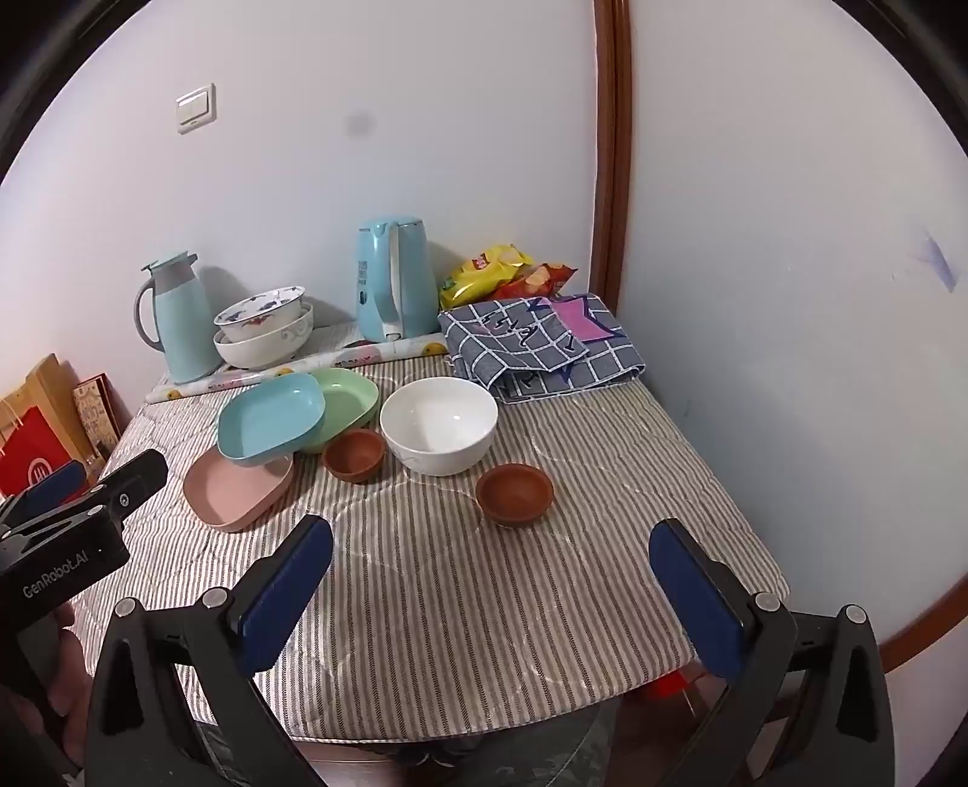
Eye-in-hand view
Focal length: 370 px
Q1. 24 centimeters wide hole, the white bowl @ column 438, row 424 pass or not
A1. Yes.

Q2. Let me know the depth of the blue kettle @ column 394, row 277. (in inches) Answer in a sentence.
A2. The blue kettle @ column 394, row 277 appears at a camera distance of 21.0 inches.

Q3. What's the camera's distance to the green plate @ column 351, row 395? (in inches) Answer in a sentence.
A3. The estimated depth of the green plate @ column 351, row 395 from the camera is 19.9 inches.

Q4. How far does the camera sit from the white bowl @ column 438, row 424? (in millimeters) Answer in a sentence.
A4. Along the camera's viewing axis, the white bowl @ column 438, row 424 is 427 millimeters out.

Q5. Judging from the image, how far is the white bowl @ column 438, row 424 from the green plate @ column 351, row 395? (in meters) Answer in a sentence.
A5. A string stretched from the white bowl @ column 438, row 424 to the green plate @ column 351, row 395 would measure 0.164 meters.

